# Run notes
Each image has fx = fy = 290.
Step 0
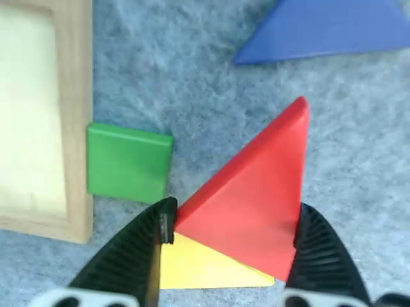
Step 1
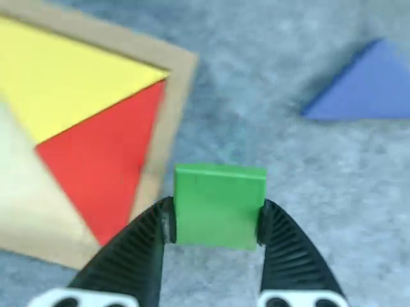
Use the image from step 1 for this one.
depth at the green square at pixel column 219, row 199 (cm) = 11.1
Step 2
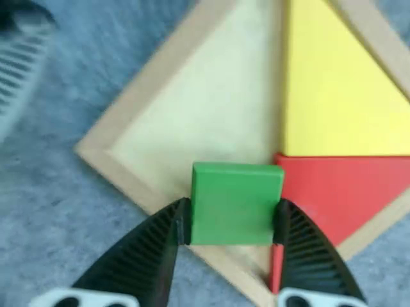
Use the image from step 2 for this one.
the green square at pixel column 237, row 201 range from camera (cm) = 11.1
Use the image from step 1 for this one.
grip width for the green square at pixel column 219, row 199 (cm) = 3.4
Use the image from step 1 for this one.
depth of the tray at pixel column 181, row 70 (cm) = 12.3
